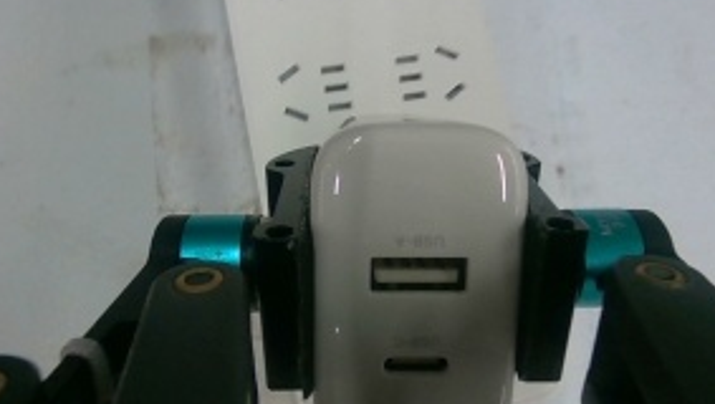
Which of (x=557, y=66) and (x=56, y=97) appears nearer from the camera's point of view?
(x=56, y=97)

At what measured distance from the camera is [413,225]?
8.9cm

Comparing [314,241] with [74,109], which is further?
[74,109]

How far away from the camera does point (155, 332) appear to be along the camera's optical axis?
6.6cm

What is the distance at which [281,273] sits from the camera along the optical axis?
0.086 metres

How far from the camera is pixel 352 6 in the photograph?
0.181 m

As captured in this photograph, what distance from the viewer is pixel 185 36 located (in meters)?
0.201

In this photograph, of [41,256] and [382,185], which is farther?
[41,256]

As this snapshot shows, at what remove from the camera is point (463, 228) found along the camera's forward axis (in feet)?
0.292

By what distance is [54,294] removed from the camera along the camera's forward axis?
0.181 m

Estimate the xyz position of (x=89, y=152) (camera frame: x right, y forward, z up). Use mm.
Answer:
(-93, 190, 17)

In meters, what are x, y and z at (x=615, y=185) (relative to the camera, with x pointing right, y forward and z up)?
(0.103, 0.220, 0.006)

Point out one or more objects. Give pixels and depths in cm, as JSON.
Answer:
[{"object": "white charger", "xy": [418, 309], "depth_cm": 9.1}]

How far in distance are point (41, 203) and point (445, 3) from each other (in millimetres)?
153

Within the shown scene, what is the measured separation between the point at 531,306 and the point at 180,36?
16.4 centimetres

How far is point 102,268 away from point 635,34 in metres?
0.228

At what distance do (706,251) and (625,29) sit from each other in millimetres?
97

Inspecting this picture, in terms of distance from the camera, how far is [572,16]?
0.228 meters
